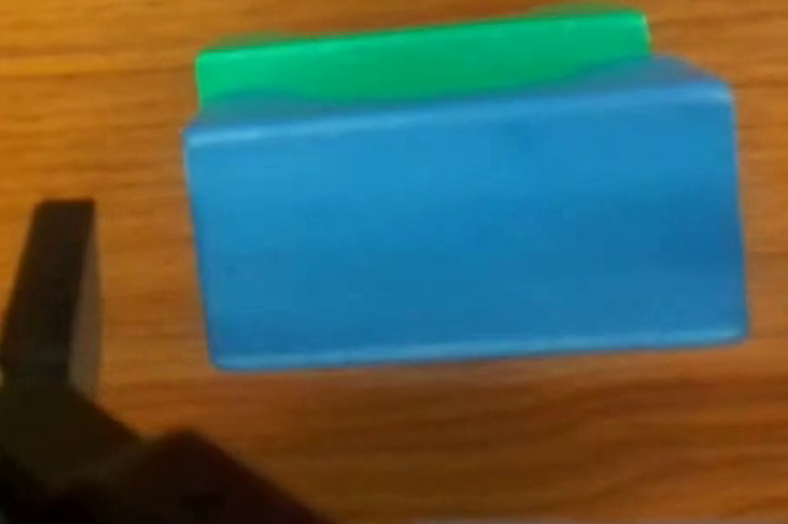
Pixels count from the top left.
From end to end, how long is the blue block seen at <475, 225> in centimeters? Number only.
6.6
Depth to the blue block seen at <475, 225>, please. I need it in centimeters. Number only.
16.1
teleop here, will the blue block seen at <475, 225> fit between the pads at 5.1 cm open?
Yes
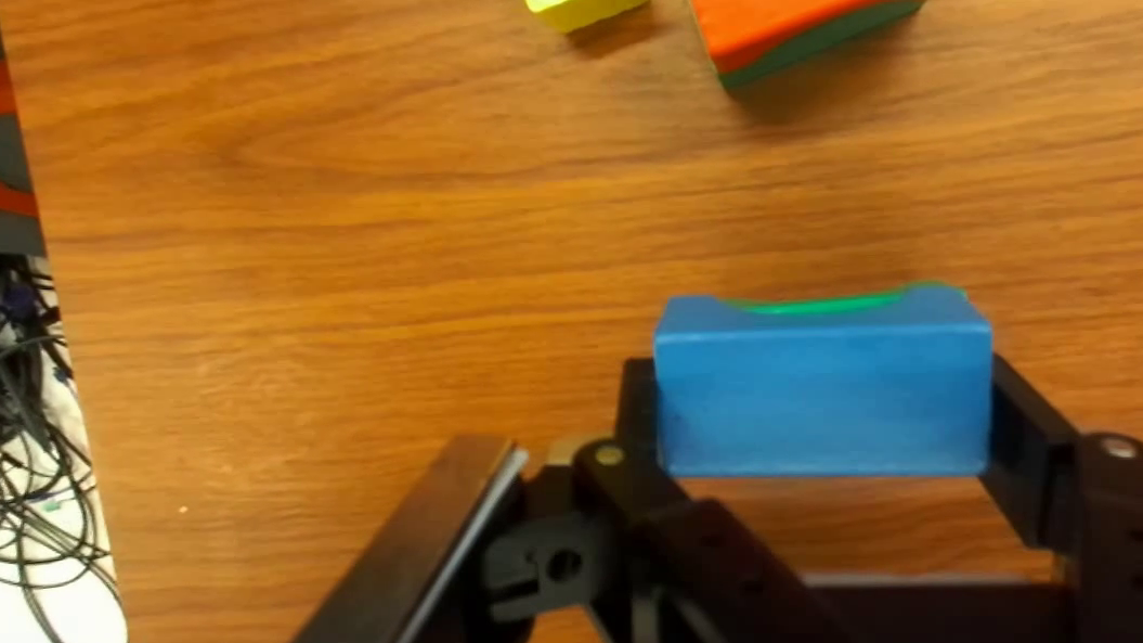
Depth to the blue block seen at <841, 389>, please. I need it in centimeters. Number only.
14.9
